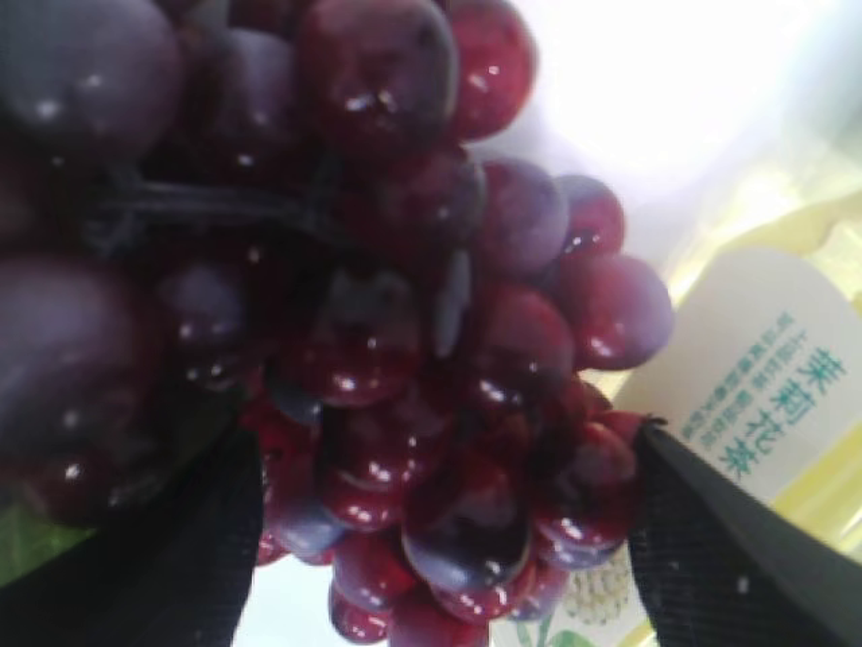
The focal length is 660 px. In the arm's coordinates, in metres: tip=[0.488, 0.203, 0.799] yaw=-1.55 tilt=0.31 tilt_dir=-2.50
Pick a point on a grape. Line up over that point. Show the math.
Grape: pixel (377, 337)
Going straight down, the gripper lands at: (444, 476)
Offset right in the picture ~ -0.012 m
Offset up in the picture ~ 0.046 m
Picture right, in the arm's axes = (cos(yaw), sin(yaw)) = (cos(-1.55), sin(-1.55)) = (0.021, -1.000)
Picture up, in the arm's axes = (-sin(yaw), cos(yaw)) = (1.000, 0.021)
Move = offset right * picture right + offset up * picture up = -0.012 * (0.021, -1.000) + 0.046 * (1.000, 0.021) = (0.046, 0.013) m
New position = tip + move = (0.488, 0.203) + (0.046, 0.013) = (0.534, 0.216) m
Length of the move = sqrt(0.046**2 + 0.013**2) = 0.048 m
Lined up before moving (within 0.02 m)? 0.048 >= 0.02, so no
